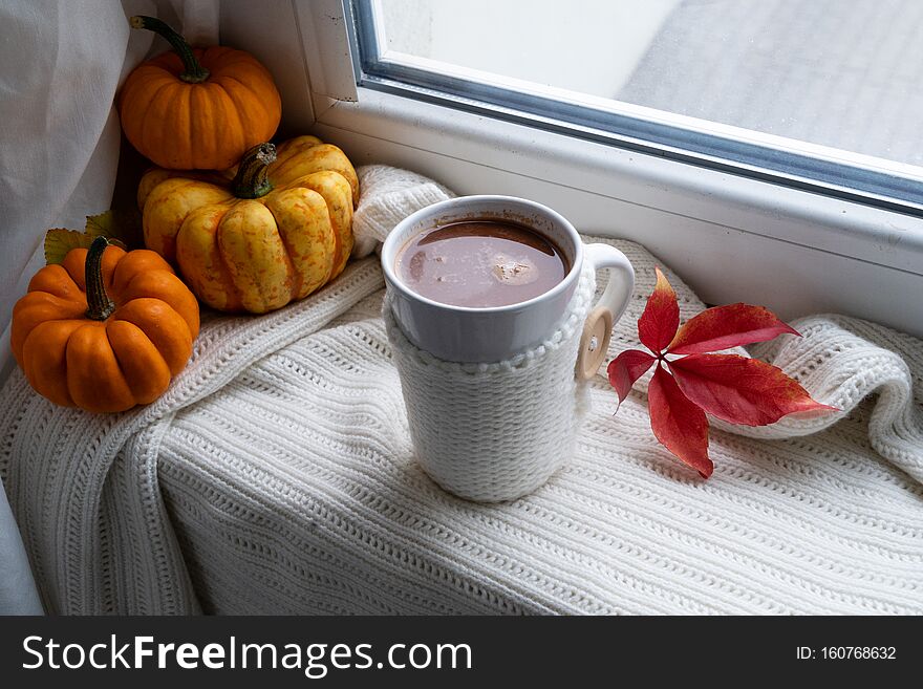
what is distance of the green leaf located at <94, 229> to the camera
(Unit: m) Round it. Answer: 0.67 m.
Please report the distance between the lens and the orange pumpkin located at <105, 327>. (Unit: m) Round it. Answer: 0.60 m.
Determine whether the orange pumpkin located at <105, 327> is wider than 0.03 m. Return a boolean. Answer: True
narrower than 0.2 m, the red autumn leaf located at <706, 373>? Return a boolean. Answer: True
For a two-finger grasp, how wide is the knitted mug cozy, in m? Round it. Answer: 0.08 m.
